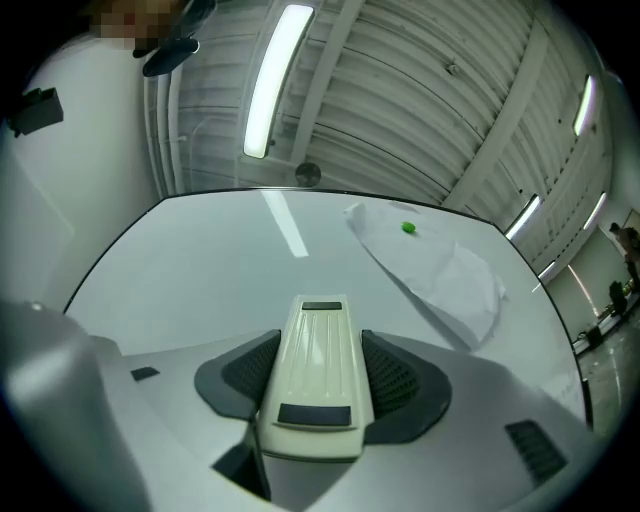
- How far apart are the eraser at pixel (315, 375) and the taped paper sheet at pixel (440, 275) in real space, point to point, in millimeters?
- A straight line from the eraser at pixel (315, 375) to the taped paper sheet at pixel (440, 275) would be 189 mm long.
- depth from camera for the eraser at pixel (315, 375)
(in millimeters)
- Measured from the camera, the eraser at pixel (315, 375) is 72 mm away.
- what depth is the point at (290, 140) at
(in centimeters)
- The range from the camera to the point at (290, 140) is 118.8 cm.
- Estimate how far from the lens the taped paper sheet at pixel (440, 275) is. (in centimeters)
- The taped paper sheet at pixel (440, 275) sits 16.6 cm from the camera.
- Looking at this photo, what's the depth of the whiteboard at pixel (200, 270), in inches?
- Seen from the camera, the whiteboard at pixel (200, 270) lies at a depth of 6.6 in.
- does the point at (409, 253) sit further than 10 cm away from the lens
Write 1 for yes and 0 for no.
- 1
